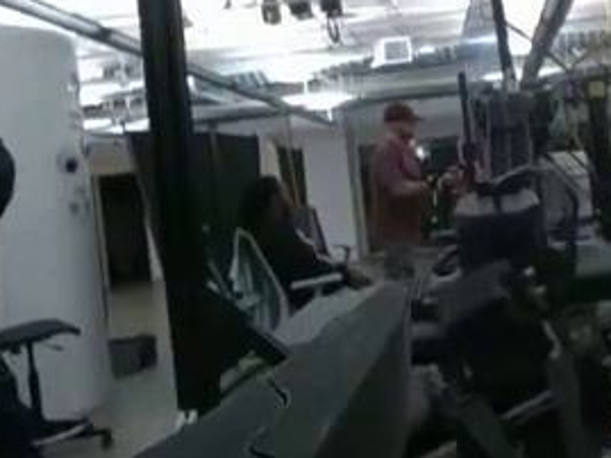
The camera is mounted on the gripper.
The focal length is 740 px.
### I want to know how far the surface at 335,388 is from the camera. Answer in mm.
74 mm

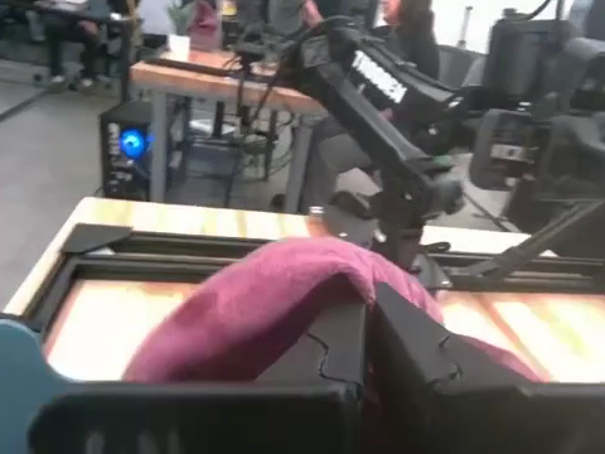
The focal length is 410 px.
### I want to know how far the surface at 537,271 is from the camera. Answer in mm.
578 mm

